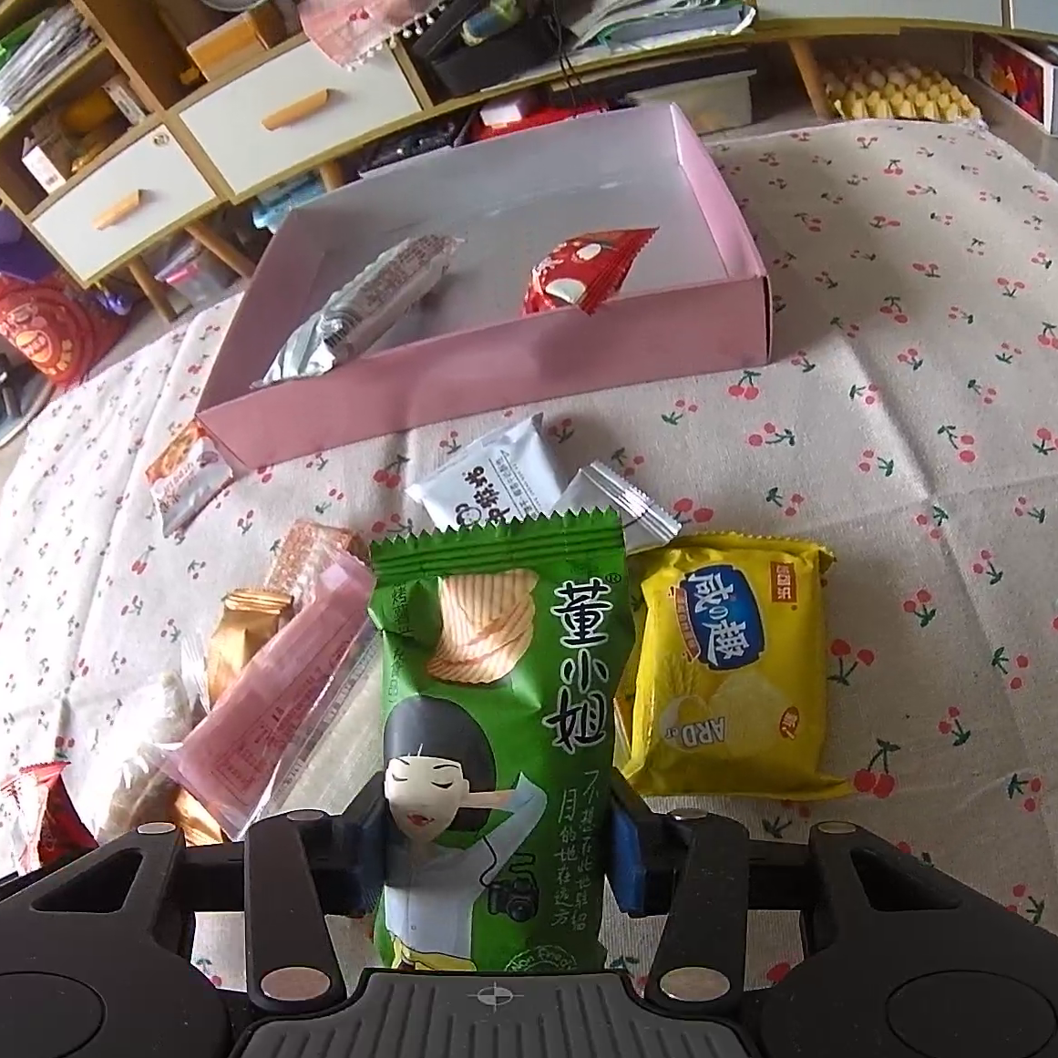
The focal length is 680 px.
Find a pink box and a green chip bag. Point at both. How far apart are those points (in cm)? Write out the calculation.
Pink box: at (694, 311), depth ≈ 22.8 cm
Green chip bag: at (502, 623), depth ≈ 11.9 cm
Gap in the image plane ≈ 13.7 cm
Depth gap = 22.8 − 11.9 = 10.9 cm
Total distance = √(gap in the image plane² + depth gap²) = √(13.7² + 10.9²) = 17.5 cm
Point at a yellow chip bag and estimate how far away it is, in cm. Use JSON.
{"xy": [724, 714], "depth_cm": 17.3}
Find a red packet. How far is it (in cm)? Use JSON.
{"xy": [588, 266], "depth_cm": 22.9}
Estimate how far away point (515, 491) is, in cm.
23.9
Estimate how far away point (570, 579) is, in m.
0.119
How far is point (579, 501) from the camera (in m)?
0.215
